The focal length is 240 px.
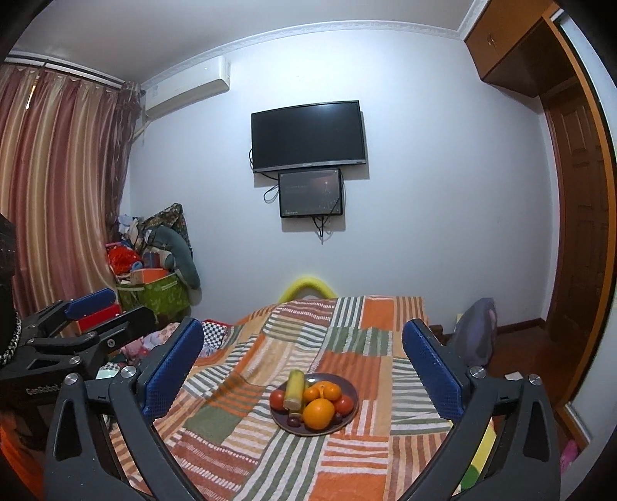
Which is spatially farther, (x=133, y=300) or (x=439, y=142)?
(x=133, y=300)

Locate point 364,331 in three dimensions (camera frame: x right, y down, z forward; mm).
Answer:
(204, 243, 722)

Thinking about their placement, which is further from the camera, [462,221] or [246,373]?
[462,221]

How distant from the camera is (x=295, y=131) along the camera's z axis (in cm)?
137.7

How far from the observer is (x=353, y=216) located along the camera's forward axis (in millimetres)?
1479

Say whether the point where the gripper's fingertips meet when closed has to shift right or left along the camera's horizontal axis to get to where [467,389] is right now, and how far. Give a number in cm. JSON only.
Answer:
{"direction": "right", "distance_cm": 5.9}

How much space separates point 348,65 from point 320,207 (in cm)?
110.2

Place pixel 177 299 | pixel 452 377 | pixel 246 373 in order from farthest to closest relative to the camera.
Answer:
pixel 177 299 > pixel 246 373 > pixel 452 377

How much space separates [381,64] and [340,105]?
0.523 meters

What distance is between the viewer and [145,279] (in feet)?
4.447

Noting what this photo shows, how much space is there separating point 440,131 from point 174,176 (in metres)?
2.038

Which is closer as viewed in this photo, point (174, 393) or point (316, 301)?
point (174, 393)

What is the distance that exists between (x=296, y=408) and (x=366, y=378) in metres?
0.219

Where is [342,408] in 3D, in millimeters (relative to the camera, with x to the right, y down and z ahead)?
(82, 305, 401)

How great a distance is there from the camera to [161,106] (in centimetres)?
152.1

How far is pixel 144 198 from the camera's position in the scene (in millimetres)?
1783

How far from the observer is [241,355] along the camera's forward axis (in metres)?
0.608

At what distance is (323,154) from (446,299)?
1289 mm

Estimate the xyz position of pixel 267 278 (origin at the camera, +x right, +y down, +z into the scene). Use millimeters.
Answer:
(-240, 161, 1667)

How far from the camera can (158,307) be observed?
1.418 m

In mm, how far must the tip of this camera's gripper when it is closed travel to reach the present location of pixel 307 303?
760

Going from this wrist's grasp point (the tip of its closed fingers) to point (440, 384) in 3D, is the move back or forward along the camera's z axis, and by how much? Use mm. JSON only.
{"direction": "back", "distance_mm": 54}

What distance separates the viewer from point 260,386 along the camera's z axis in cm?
53.5

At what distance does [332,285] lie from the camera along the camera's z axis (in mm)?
1587

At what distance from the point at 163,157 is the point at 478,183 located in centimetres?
247.5

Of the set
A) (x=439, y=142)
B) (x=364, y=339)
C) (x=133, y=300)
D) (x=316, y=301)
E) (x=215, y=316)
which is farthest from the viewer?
(x=215, y=316)

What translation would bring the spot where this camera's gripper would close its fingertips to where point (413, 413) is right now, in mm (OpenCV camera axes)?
(234, 296, 250)
